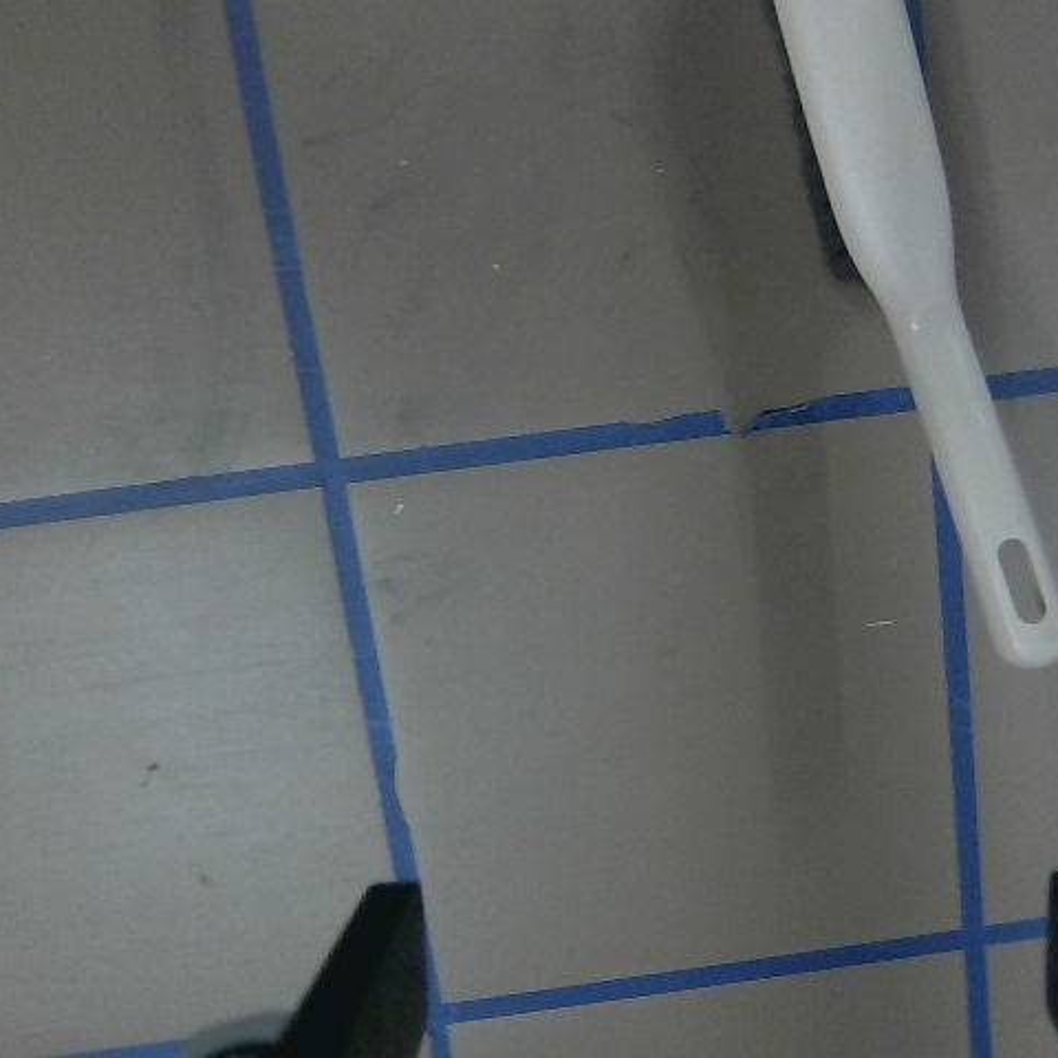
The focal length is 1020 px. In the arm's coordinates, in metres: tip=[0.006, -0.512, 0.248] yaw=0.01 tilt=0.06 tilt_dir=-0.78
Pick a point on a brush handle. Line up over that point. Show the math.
Brush handle: at (854, 56)
Going straight down, the gripper lands at: (659, 589)
Gap right in the image ~ 0.061 m
Gap up in the image ~ 0.183 m
Image right, in the arm's axes = (cos(yaw), sin(yaw)) = (cos(0.01), sin(0.01)) = (1.000, 0.010)
Image up, in the arm's axes = (-sin(yaw), cos(yaw)) = (-0.010, 1.000)
Move = gap right * image right + gap up * image up = 0.061 * (1.000, 0.010) + 0.183 * (-0.010, 1.000) = (0.059, 0.184) m
Target = tip + move = (0.006, -0.512) + (0.059, 0.184) = (0.065, -0.328) m
Length of the move = sqrt(0.059**2 + 0.184**2) = 0.193 m
Already lined up (within 0.02 m)? 0.193 >= 0.02, so no
